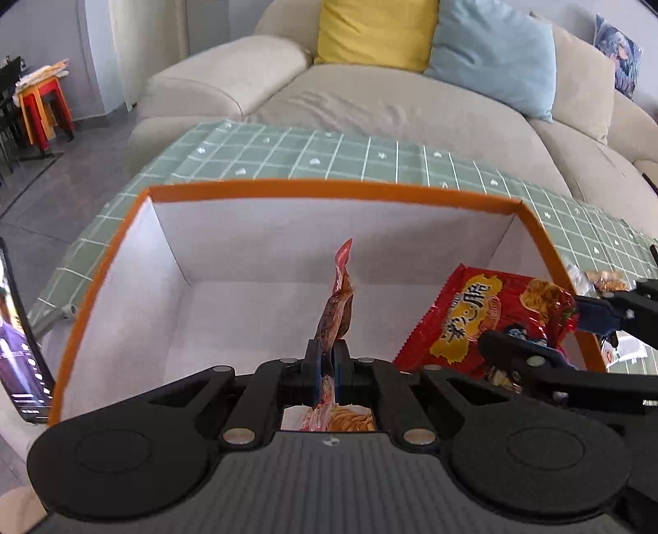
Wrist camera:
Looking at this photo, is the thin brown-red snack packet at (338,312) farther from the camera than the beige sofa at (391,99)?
No.
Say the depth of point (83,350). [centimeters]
11.8 centimeters.
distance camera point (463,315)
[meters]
0.173 meters.
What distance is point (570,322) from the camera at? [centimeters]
11.8 centimeters.
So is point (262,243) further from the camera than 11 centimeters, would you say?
Yes.
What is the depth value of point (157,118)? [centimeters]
55.8 centimeters.
